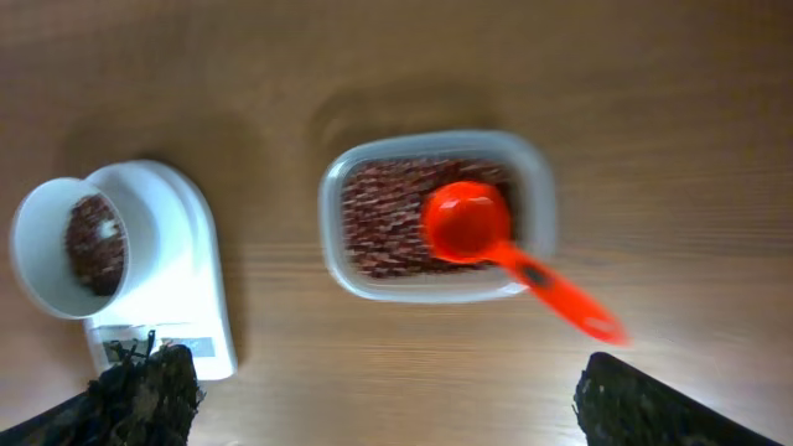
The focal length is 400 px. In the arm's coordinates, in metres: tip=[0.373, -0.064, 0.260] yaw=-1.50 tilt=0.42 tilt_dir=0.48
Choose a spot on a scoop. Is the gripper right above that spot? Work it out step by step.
Scoop: at (466, 212)
Going straight down, the gripper lands at: (443, 259)
Gap right in the image ≈ 0.015 m
Gap up in the image ≈ 0.034 m
Image right, in the arm's axes = (cos(yaw), sin(yaw)) = (cos(-1.50), sin(-1.50)) = (0.071, -0.997)
Image up, in the arm's axes = (-sin(yaw), cos(yaw)) = (0.997, 0.071)
Move = gap right × image right + gap up × image up = 0.015 × (0.071, -0.997) + 0.034 × (0.997, 0.071) = (0.035, -0.013) m
Goal = tip + move = (0.373, -0.064) + (0.035, -0.013) = (0.408, -0.077) m
Length of the move = √(0.035² + (-0.013)²) = 0.037 m
Lined up (within 0.02 m)? 0.037 ≥ 0.02, so no
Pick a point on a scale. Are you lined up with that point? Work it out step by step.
Scale: at (175, 305)
Going straight down, the gripper lands at: (443, 259)
Gap right in the image ≈ -0.264 m
Gap up in the image ≈ -0.059 m
Image right, in the arm's axes = (cos(yaw), sin(yaw)) = (cos(-1.50), sin(-1.50)) = (0.071, -0.997)
Image up, in the arm's axes = (-sin(yaw), cos(yaw)) = (0.997, 0.071)
Move = gap right × image right + gap up × image up = -0.264 × (0.071, -0.997) + (-0.059) × (0.997, 0.071) = (-0.078, 0.259) m
Goal = tip + move = (0.373, -0.064) + (-0.078, 0.259) = (0.295, 0.195) m
Length of the move = √((-0.078)² + 0.259²) = 0.270 m
Lined up (within 0.02 m)? 0.270 ≥ 0.02, so no
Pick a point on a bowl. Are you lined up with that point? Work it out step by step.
Bowl: at (502, 148)
Going straight down, the gripper lands at: (443, 259)
Gap right in the image ≈ 0.039 m
Gap up in the image ≈ 0.078 m
Image right, in the arm's axes = (cos(yaw), sin(yaw)) = (cos(-1.50), sin(-1.50)) = (0.071, -0.997)
Image up, in the arm's axes = (-sin(yaw), cos(yaw)) = (0.997, 0.071)
Move = gap right × image right + gap up × image up = 0.039 × (0.071, -0.997) + 0.078 × (0.997, 0.071) = (0.081, -0.033) m
Goal = tip + move = (0.373, -0.064) + (0.081, -0.033) = (0.454, -0.097) m
Length of the move = √(0.081² + (-0.033)²) = 0.087 m
Lined up (within 0.02 m)? 0.087 ≥ 0.02, so no
